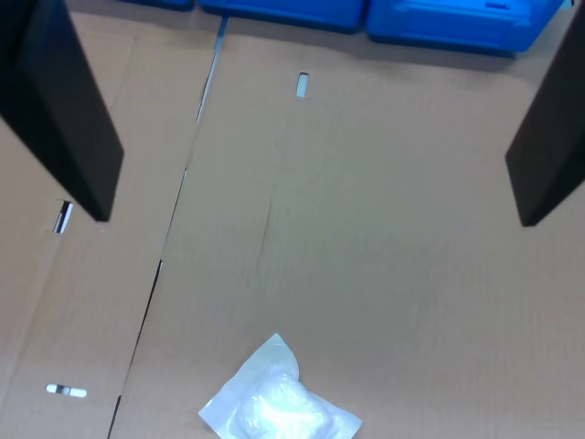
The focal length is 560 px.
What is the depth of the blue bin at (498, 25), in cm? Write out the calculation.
Real size: about 15.1 cm
Edge pixels: (366, 26), (545, 26)
Size in pixels = 545 - 366 = 179 px
Distance from the camera = focal length * real size / size in pixels = 560 * 15.1 / 179 = 47.2 cm
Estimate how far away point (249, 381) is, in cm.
37.1
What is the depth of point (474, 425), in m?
0.382
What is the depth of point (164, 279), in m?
0.418
